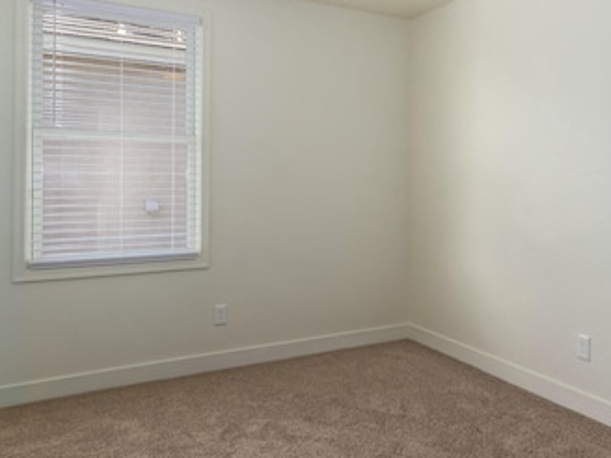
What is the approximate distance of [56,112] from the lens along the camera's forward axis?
3.66m

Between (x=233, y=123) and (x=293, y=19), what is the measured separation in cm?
87

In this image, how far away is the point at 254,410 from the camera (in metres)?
3.38

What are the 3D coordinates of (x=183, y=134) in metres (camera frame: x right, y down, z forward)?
(-0.77, -0.62, 3.96)

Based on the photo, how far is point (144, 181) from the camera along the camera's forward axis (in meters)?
3.89

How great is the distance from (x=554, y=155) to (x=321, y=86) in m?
1.81

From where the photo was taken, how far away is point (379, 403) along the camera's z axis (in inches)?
133

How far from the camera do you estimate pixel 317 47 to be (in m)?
4.22

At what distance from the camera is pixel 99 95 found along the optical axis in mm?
3731

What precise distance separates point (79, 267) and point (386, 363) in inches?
79.5

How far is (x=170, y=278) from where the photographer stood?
13.0ft

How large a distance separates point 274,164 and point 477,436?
7.34 ft

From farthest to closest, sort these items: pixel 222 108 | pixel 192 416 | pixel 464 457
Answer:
1. pixel 222 108
2. pixel 192 416
3. pixel 464 457

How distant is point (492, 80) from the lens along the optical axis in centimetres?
360

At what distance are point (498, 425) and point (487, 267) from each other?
1.10 meters

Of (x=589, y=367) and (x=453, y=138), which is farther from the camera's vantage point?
(x=453, y=138)

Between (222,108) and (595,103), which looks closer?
(595,103)

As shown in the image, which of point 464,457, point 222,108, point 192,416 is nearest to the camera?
point 464,457

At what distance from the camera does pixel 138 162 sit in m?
3.87

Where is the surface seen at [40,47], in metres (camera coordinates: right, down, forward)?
(-1.49, -1.05, 3.59)

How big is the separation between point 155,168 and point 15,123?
30.5 inches

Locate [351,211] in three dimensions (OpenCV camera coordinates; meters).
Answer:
(0.36, -0.14, 4.44)

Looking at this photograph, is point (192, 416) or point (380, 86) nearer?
point (192, 416)
